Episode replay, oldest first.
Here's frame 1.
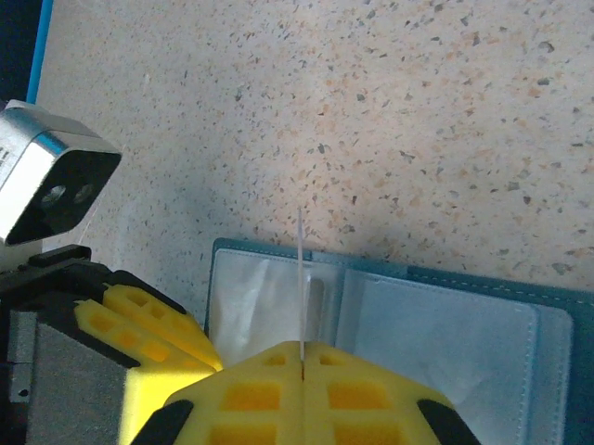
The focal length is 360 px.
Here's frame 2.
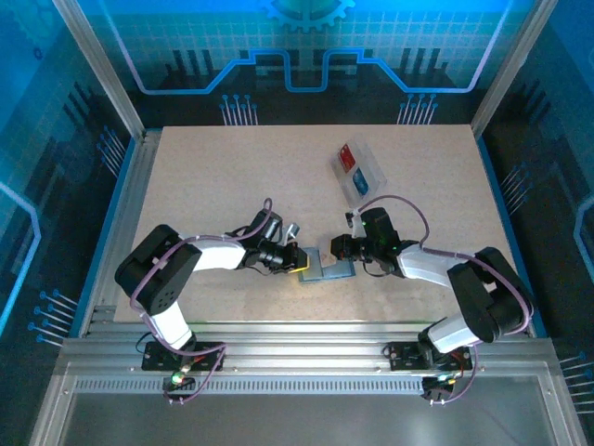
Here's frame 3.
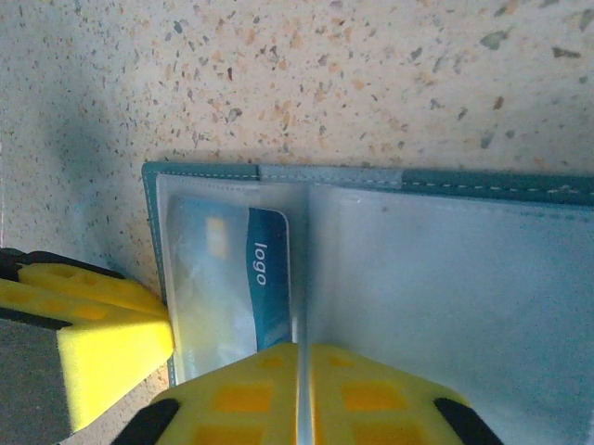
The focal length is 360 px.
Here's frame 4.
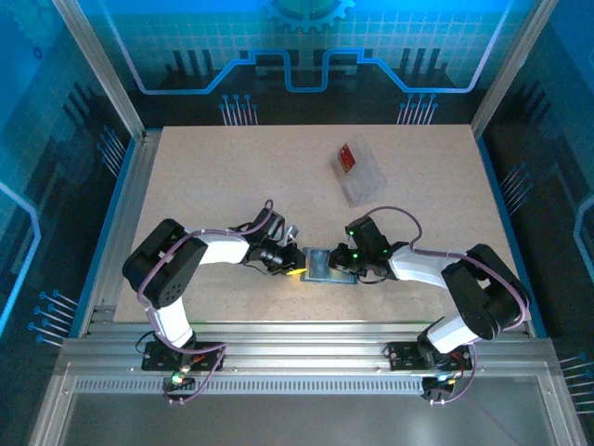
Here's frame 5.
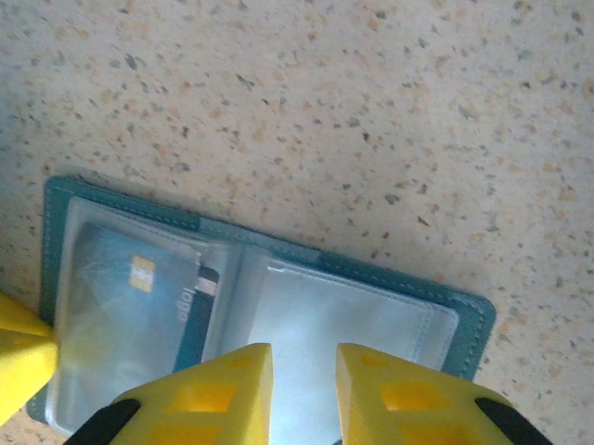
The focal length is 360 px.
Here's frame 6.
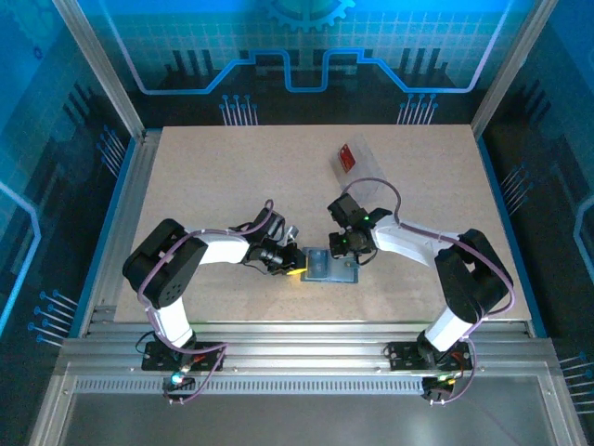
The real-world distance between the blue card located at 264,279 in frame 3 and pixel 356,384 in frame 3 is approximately 4.3 cm.
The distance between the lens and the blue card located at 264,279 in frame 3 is 10.4 cm.
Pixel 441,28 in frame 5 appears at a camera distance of 10.4 cm.
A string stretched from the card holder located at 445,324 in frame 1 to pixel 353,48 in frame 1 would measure 11.6 cm.
